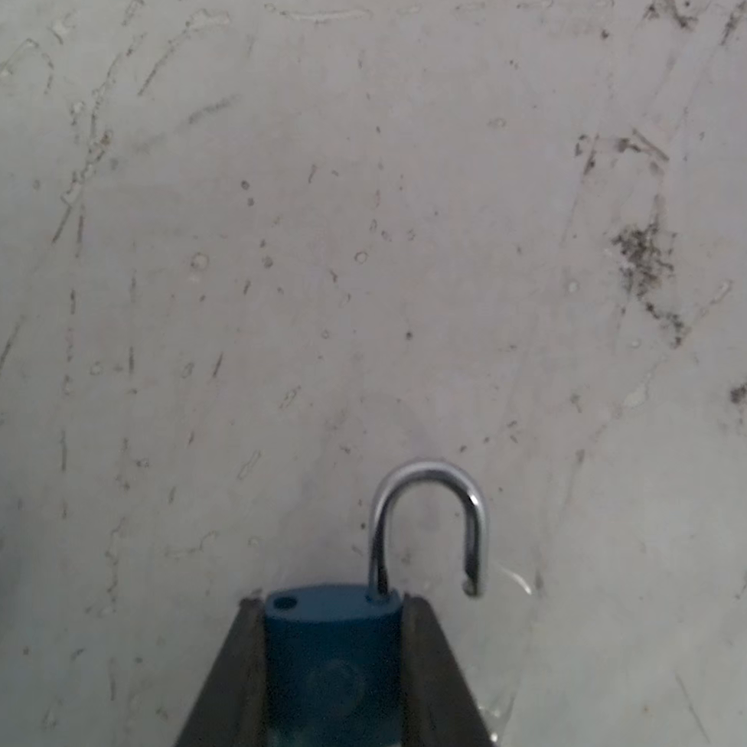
- end effector tip to the blue padlock near (333, 672) distance: 0.7 centimeters.
